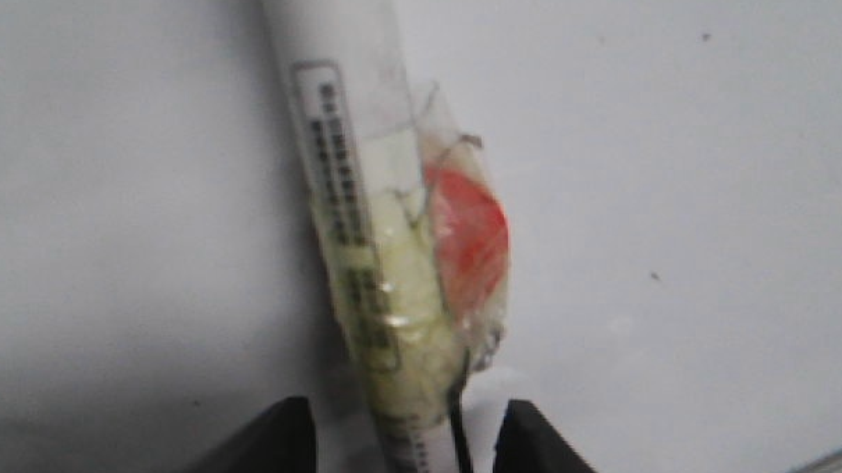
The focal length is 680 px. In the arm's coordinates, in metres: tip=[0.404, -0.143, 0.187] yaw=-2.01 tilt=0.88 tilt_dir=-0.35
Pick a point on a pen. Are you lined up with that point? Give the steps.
Pen: at (344, 114)
Where the gripper would land if lowered vertically: (404, 448)
Gap right in the picture ≈ -0.004 m
Gap up in the picture ≈ 0.028 m
Picture right, in the arm's axes = (cos(yaw), sin(yaw)) = (cos(-2.01), sin(-2.01)) = (-0.425, -0.905)
Picture up, in the arm's axes = (-sin(yaw), cos(yaw)) = (0.905, -0.425)
Move = gap right × picture right + gap up × picture up = -0.004 × (-0.425, -0.905) + 0.028 × (0.905, -0.425) = (0.027, -0.008) m
New position = tip + move = (0.404, -0.143) + (0.027, -0.008) = (0.431, -0.151) m
Length of the move = √(0.027² + (-0.008)²) = 0.028 m
Lined up (within 0.02 m)? 0.028 ≥ 0.02, so no
